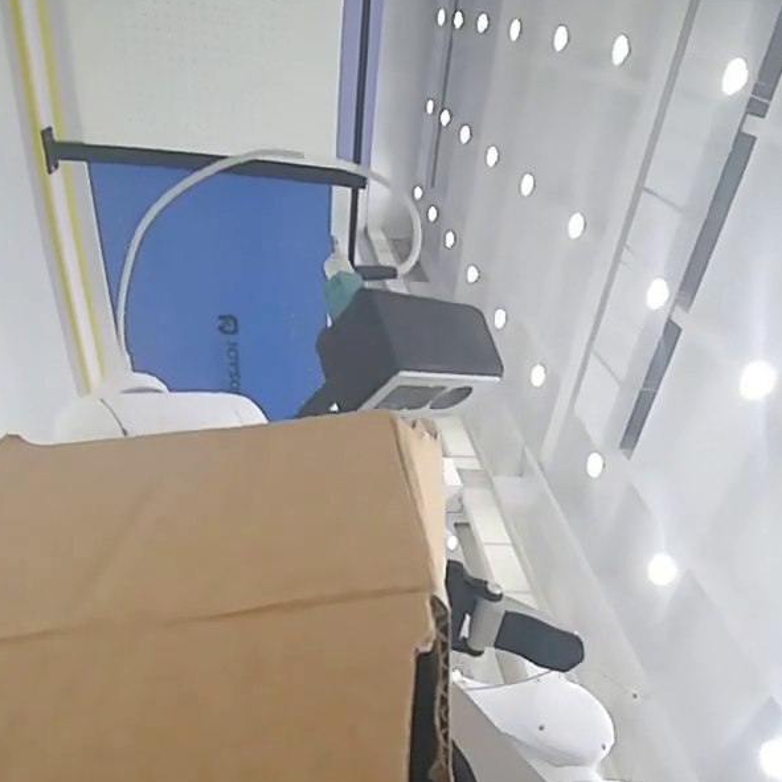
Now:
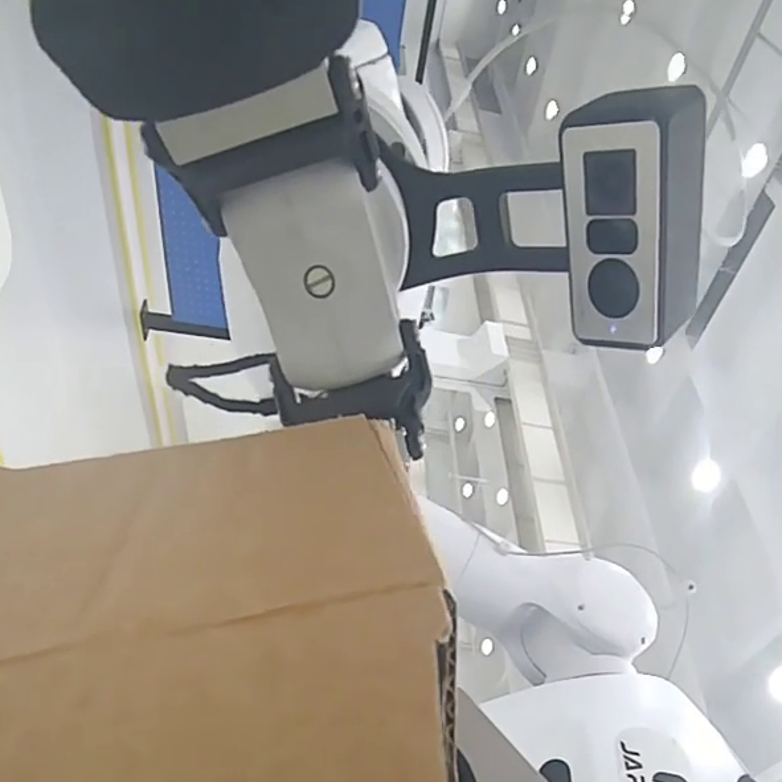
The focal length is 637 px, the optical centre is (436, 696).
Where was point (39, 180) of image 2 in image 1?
[20, 385]
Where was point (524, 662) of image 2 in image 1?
hidden
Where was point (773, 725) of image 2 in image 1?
out of view
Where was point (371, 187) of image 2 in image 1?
hidden
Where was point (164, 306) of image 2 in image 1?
hidden
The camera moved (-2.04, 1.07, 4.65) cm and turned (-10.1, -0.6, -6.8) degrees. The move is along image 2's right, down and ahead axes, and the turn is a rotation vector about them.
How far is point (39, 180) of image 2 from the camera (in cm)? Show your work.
In image 1: (20, 385)
Lens distortion: too large to triangulate
Depth by eye ≈ 180.0 cm
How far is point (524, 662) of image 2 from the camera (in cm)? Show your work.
In image 1: hidden, so can't triangulate
Depth by eye ≈ 65.2 cm
